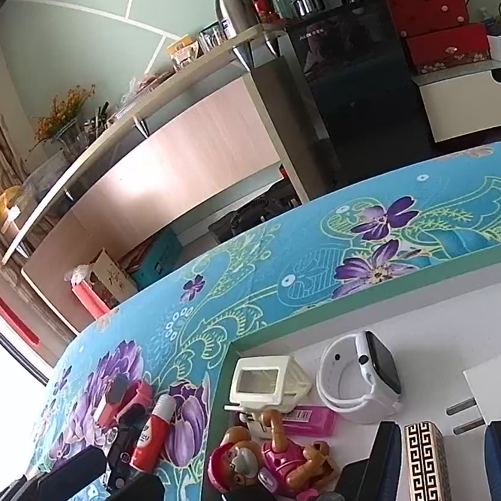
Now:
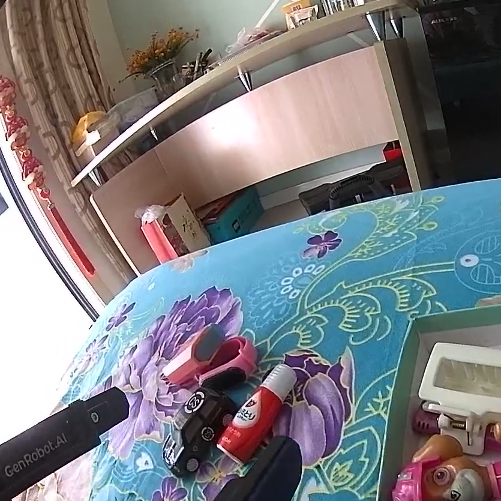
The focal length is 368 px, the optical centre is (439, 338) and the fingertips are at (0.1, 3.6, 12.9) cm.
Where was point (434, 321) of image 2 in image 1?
[244, 341]
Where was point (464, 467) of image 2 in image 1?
[243, 447]
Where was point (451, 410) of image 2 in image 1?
[244, 408]
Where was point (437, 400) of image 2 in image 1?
[238, 402]
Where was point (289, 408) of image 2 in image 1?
[173, 426]
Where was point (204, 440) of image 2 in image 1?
[123, 462]
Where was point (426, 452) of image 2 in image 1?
[225, 440]
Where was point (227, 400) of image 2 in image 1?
[134, 429]
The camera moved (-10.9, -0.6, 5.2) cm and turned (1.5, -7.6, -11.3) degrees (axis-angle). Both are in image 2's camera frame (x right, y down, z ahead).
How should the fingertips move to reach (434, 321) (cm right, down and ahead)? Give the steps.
In image 1: (244, 341)
Lens distortion: too large to triangulate
Depth ≈ 21.6 cm
Right of the camera = (x − centre x) × depth / focal length = (434 − 439) × 21.6 / 368 = -0.3 cm
Down from the camera = (y − centre y) × depth / focal length = (321 − 338) × 21.6 / 368 = -1.0 cm
From the fingertips = (right, down, depth) − fingertips = (-0.3, -1.0, 21.6) − (0.1, 3.6, 12.9) = (-0.4, -4.6, 8.7) cm
Between the fingers? no
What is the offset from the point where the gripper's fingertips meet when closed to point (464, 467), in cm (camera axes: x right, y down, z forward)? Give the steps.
In image 1: (243, 447)
Lens distortion: too large to triangulate
Depth ≈ 14.5 cm
Right of the camera ≈ 1.0 cm
Down from the camera ≈ 5.3 cm
From the fingertips = (right, down, depth) − fingertips = (1.0, 5.3, 14.5) − (0.1, 3.6, 12.9) = (0.9, 1.7, 1.6) cm
Between the fingers? no
